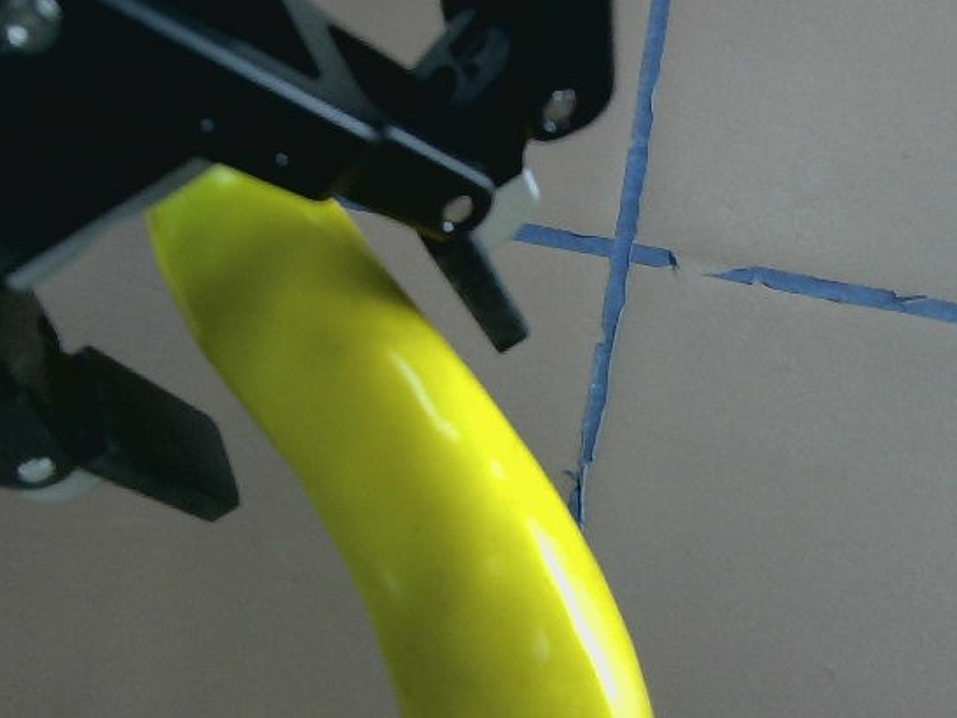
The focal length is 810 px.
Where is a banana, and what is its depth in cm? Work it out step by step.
Location: (425, 463)
Endpoints: (326, 529), (515, 431)
Apparent size = sqrt((515 - 326)^2 + (529 - 431)^2) = 213 px
Real size: about 3.4 cm
Distance = focal length * real size / apparent size = 810 * 3.4 / 213 = 12.9 cm
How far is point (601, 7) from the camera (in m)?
0.11
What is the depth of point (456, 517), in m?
0.12
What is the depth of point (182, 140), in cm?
8.9
